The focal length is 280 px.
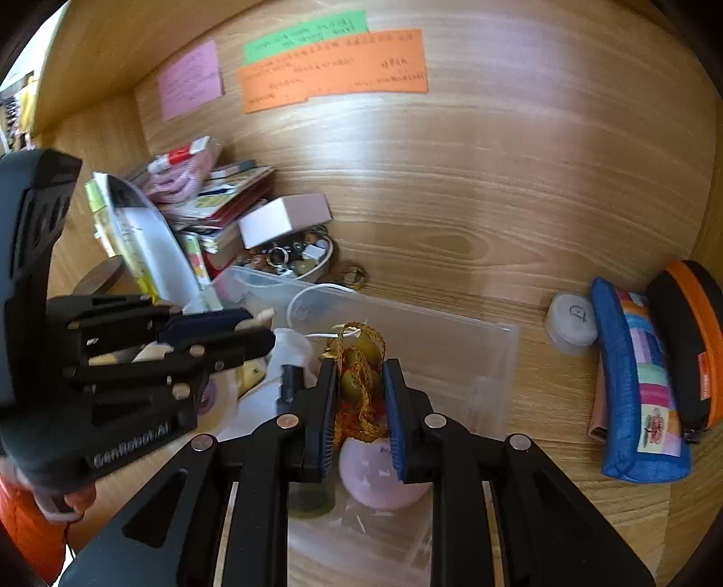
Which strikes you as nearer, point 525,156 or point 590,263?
point 525,156

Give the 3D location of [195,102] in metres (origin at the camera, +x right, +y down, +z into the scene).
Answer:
(-0.218, -0.268, 0.259)

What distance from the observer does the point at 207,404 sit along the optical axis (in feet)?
0.513

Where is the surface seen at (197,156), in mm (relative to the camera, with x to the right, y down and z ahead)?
(-180, -163, 246)

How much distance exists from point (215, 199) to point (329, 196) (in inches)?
4.92

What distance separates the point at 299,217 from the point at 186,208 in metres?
0.125

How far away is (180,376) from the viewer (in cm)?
9.3

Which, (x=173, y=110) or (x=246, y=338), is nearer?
(x=246, y=338)

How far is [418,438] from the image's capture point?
74 millimetres

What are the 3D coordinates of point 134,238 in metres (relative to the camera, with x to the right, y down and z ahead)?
(-0.322, -0.090, 0.302)

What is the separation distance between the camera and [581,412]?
17.1cm

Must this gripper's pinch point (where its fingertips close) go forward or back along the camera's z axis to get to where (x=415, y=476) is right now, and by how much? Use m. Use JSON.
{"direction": "back", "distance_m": 0.065}

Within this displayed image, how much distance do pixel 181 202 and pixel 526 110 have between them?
1.151 ft

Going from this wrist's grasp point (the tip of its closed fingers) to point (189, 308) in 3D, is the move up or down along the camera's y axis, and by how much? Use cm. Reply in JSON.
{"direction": "up", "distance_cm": 3.0}

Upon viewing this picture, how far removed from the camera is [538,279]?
25.0 cm

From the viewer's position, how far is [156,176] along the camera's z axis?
0.258 m

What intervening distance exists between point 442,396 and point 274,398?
5.17 inches

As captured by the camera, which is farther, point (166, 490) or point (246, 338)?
point (246, 338)

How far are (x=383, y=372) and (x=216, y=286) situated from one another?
0.658 ft

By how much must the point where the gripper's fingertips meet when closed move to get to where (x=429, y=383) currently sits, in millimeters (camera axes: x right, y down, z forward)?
(59, 33, 92)

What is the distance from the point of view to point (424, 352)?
0.208 metres

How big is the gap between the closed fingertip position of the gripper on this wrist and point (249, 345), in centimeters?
5.9

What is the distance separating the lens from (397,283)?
1.076ft

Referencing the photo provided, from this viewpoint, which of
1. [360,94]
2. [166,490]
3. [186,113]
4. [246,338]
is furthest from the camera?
[186,113]

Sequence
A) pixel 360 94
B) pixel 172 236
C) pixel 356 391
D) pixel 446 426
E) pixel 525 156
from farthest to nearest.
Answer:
1. pixel 172 236
2. pixel 360 94
3. pixel 525 156
4. pixel 356 391
5. pixel 446 426

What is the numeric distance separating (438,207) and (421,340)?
0.447ft

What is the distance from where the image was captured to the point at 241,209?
27.0cm
